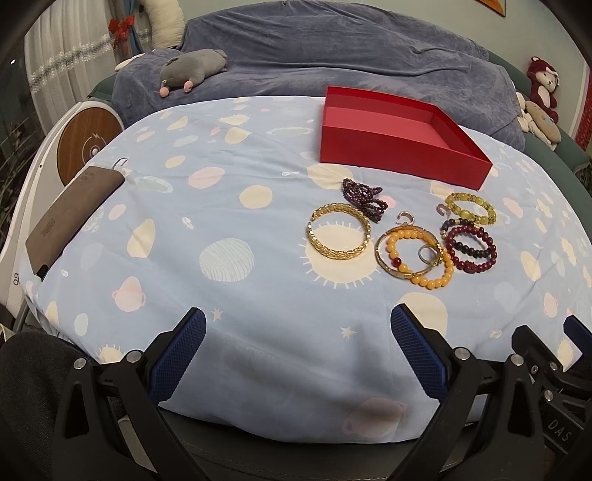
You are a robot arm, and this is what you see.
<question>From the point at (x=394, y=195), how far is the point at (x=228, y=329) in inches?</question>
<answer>8.3</answer>
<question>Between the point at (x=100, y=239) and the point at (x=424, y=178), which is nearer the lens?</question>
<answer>point at (x=100, y=239)</answer>
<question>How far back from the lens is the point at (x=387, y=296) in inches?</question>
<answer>6.3</answer>
